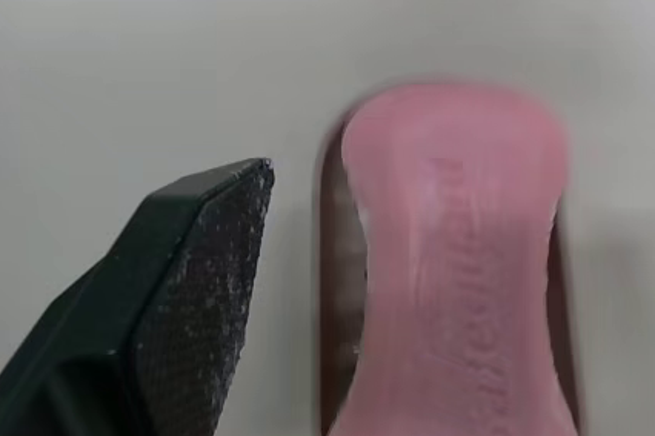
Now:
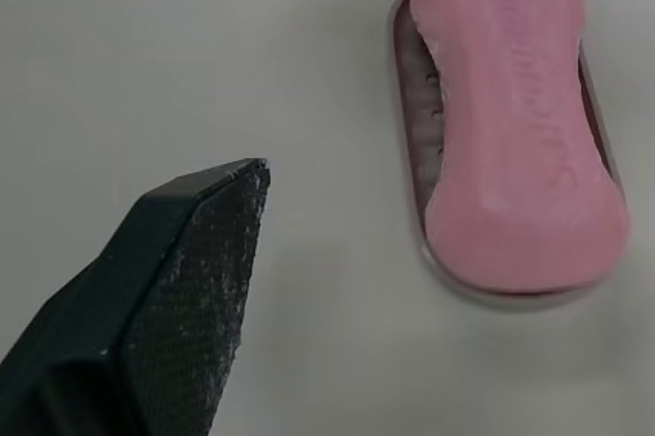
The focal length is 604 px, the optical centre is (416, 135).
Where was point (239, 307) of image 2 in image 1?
on the gripper
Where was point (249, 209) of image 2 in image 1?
on the gripper
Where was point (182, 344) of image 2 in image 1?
on the gripper
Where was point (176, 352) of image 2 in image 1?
on the gripper
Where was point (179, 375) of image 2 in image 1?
on the gripper
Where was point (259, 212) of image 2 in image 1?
on the gripper
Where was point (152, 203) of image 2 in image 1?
on the gripper
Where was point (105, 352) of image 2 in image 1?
on the gripper
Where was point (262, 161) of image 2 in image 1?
on the gripper
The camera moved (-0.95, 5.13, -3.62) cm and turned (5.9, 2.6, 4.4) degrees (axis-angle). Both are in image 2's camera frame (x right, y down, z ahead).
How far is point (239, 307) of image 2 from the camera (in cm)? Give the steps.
Match in image 1: it moves with the camera, so can't triangulate
Depth by eye ≈ 8.8 cm
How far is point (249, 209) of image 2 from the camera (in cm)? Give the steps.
Match in image 1: it moves with the camera, so can't triangulate
Depth by eye ≈ 9.3 cm
